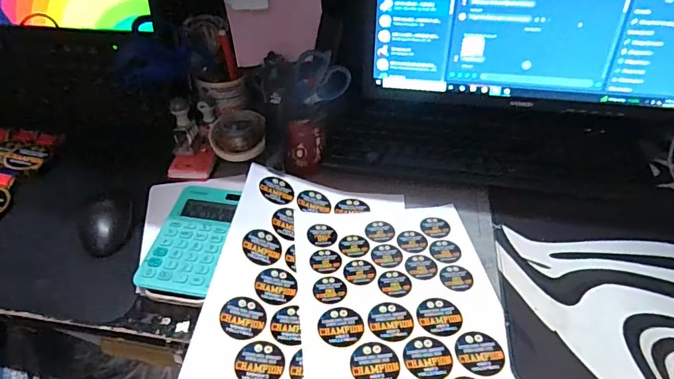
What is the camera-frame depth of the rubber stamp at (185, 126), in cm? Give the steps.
Opposite edges: (182, 97), (187, 154)
Real size parallel to the image plane ≈ 8.1 cm
Size in pixels = √((187 - 182)² + (154 - 97)²) = 57 px
Focal length ≈ 460 px
Depth = focal length · real size / size in pixels = 460 · 8.1 / 57 = 65.4 cm
